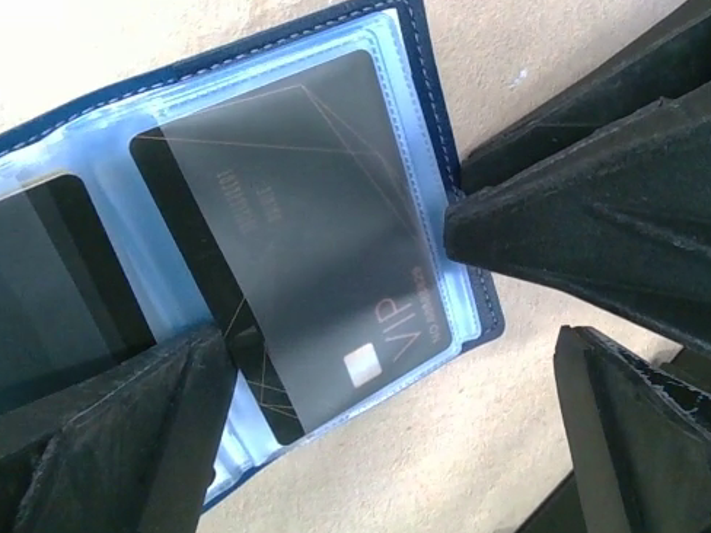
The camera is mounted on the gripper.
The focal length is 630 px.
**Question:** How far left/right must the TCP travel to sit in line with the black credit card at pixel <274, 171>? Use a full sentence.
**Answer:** The horizontal offset in the image from the tool tip to the black credit card at pixel <274, 171> is 26 mm left.

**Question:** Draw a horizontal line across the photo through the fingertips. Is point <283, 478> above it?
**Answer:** No.

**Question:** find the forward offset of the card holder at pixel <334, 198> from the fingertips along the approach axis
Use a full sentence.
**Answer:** The gripper's remaining advance to be level with the card holder at pixel <334, 198> is 22 mm.

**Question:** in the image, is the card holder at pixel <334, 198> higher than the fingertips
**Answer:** Yes.

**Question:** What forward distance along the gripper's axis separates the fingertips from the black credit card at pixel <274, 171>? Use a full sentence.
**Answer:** The fingertips would come level with the black credit card at pixel <274, 171> after a forward move of 20 mm.

